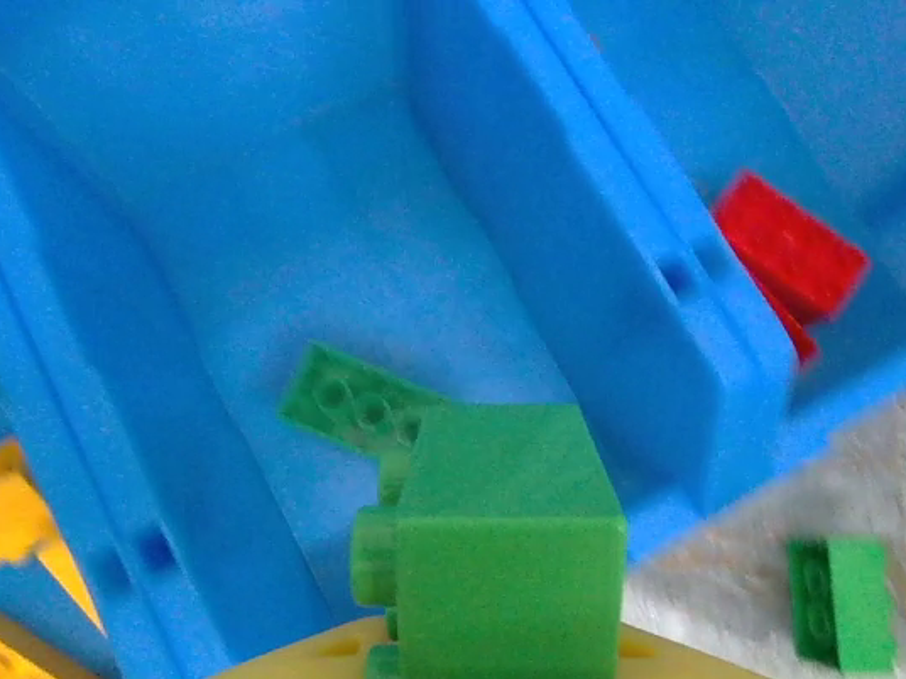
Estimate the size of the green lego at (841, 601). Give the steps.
True size ≈ 4.7 cm
Edges: (837, 536), (846, 670)
Apparent size = √((846 - 837)² + (670 - 536)²) = 134 px
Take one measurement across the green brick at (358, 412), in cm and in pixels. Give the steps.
True size ≈ 3.1 cm
Edges: (344, 445), (379, 368)
Apparent size = √((379 - 344)² + (445 - 368)²) = 85 px
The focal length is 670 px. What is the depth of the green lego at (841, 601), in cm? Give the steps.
Distance from the camera = focal length · true size / apparent size = 670 · 4.7 / 134 = 23.5 cm
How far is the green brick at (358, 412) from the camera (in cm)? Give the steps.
Distance from the camera = focal length · true size / apparent size = 670 · 3.1 / 85 = 24.4 cm
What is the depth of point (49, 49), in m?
0.202
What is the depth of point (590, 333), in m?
0.223
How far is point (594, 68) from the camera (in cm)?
17.8
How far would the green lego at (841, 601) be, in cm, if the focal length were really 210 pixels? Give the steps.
Distance from the camera = focal length · true size / apparent size = 210 · 4.7 / 134 = 7.4 cm
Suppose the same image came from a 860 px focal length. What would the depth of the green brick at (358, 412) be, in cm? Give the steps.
Distance from the camera = focal length · true size / apparent size = 860 · 3.1 / 85 = 31.4 cm
